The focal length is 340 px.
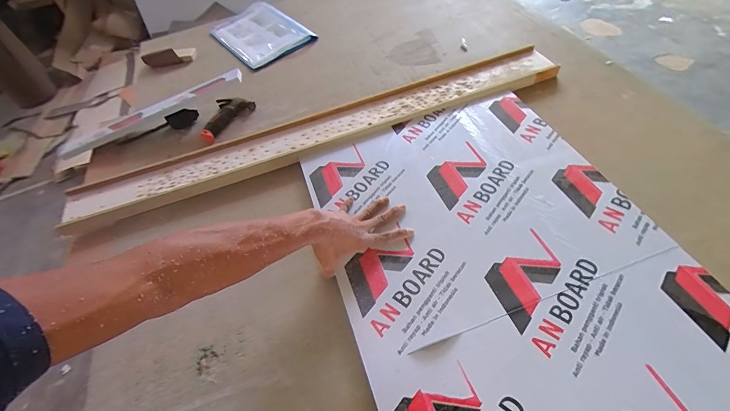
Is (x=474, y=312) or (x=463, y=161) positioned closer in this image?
(x=474, y=312)

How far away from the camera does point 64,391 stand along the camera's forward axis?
1.308 metres

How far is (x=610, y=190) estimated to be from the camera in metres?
0.604

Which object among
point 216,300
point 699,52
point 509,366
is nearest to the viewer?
point 509,366

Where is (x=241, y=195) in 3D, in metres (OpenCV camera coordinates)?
(-0.272, -0.022, 0.757)

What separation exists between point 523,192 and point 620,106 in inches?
13.33

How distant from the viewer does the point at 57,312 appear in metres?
0.245

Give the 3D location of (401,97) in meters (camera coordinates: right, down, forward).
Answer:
(0.088, -0.258, 0.823)

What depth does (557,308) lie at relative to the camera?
0.499 meters

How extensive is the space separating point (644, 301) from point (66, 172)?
2.652 meters

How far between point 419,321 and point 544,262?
220 millimetres

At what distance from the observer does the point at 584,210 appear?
586 millimetres

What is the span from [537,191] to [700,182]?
0.274 m

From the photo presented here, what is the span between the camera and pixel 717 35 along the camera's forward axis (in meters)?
1.883

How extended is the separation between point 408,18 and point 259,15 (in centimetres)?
51.3

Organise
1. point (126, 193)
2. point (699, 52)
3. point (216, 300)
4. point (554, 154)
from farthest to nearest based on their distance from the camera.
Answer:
point (699, 52), point (126, 193), point (554, 154), point (216, 300)

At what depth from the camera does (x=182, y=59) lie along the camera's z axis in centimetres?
105.6

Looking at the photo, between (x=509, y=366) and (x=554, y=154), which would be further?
(x=554, y=154)

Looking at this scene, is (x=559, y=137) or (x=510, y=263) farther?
(x=559, y=137)

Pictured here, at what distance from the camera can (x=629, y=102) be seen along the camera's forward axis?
0.741 metres

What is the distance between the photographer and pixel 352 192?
68.2 centimetres

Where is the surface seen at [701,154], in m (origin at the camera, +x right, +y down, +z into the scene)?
(0.618, -0.094, 0.630)

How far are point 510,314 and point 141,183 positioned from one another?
2.572 ft
